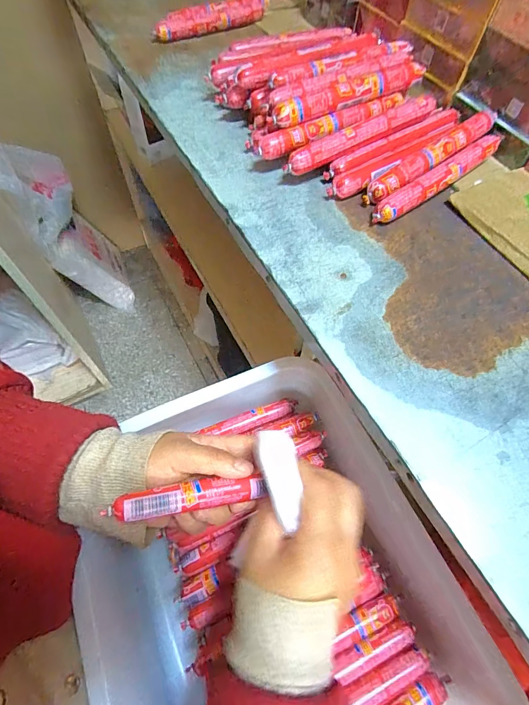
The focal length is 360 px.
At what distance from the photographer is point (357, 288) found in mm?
273

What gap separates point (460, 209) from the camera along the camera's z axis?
315 millimetres

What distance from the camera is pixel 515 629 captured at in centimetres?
17.7

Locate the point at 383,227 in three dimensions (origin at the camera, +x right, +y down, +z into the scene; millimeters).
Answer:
(101, -107, 307)

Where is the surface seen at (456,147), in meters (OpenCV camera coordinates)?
(0.174, -0.186, 0.329)

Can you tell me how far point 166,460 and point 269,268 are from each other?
16.0 centimetres

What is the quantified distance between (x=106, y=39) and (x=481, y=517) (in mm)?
653

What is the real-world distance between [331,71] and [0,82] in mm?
1046

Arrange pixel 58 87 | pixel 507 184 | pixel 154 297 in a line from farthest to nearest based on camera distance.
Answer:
pixel 154 297
pixel 58 87
pixel 507 184

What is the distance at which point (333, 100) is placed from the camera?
319 millimetres

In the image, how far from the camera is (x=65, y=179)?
3.005 ft

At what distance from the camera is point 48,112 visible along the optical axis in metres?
1.024

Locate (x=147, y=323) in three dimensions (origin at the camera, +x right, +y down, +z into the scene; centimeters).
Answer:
(-39.4, -9.9, 122.1)

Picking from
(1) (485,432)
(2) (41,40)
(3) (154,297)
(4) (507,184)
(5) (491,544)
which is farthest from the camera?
(3) (154,297)

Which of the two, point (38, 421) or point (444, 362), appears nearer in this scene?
point (444, 362)

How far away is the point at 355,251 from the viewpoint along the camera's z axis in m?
0.293

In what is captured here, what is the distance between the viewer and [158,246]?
1.308 m

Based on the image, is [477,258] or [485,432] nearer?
[485,432]

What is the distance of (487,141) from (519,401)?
0.256 metres

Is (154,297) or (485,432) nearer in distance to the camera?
(485,432)

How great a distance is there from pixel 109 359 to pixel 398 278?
1.044 m

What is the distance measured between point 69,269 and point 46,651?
3.195 feet

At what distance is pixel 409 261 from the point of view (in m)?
0.291
